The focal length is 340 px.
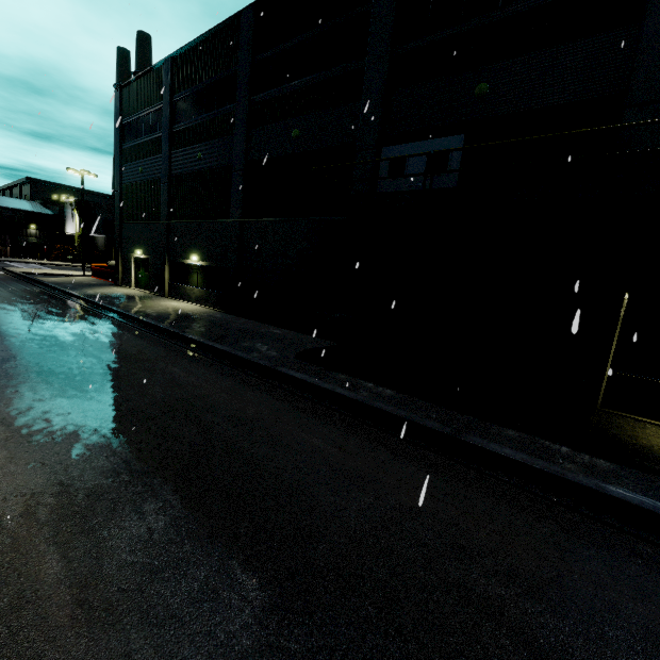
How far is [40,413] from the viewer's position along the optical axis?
5.95 metres

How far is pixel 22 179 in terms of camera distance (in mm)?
71308

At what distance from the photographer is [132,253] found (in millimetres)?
26953

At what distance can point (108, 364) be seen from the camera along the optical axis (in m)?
8.89

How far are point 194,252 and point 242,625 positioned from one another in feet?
70.2

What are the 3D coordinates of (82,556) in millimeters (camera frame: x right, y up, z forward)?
(-2406, -2205, 3277)

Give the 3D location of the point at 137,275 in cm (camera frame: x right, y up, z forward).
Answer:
(-1524, 434, 2702)

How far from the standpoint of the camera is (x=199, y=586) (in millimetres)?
3110

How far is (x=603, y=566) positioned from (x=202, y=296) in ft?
68.7

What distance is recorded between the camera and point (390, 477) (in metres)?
5.18

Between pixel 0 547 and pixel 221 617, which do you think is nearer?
pixel 221 617

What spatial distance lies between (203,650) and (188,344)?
32.9 ft

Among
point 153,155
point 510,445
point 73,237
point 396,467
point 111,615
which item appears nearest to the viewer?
point 111,615

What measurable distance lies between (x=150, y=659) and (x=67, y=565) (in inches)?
52.5

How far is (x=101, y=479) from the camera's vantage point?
173 inches

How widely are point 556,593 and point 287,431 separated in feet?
14.0

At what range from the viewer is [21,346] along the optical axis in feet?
31.6

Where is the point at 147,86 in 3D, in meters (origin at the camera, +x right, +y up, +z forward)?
(-12.65, 16.89, 23.74)

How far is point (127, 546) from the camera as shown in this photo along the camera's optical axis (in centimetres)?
344

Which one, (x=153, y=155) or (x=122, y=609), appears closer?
(x=122, y=609)

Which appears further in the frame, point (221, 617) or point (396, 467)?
point (396, 467)

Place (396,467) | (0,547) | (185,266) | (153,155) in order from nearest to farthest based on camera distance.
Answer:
1. (0,547)
2. (396,467)
3. (185,266)
4. (153,155)

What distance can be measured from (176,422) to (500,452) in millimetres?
5726
